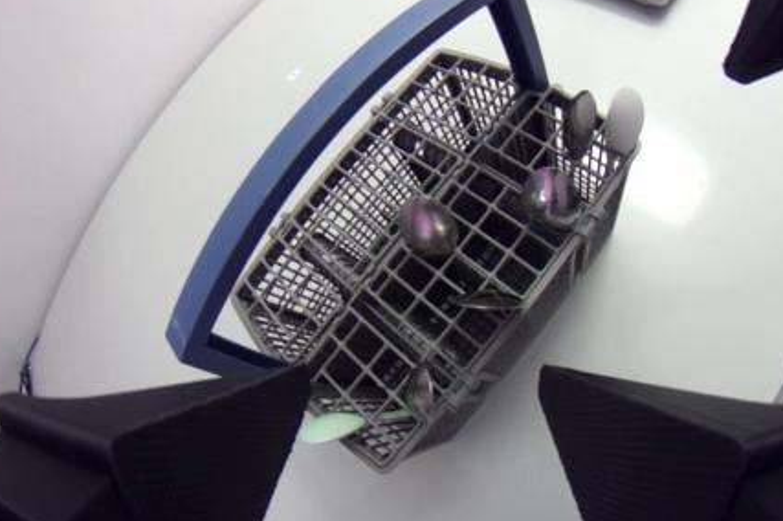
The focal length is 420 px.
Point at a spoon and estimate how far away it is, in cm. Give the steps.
Pixel: (549, 197)
Edge pixels: (551, 167), (551, 222)
Span in pixels = 222 - 167 = 55 px
Physical span ~ 2.6 cm
Depth = focal length * physical span / span in pixels = 420 * 2.6 / 55 = 19.9 cm
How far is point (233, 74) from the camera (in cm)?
53.2
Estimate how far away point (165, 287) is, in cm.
44.3
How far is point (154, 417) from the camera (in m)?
0.05
